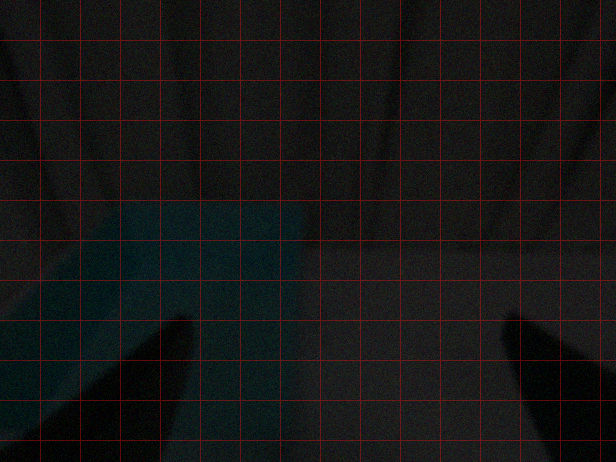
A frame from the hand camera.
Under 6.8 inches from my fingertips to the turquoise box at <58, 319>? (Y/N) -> N
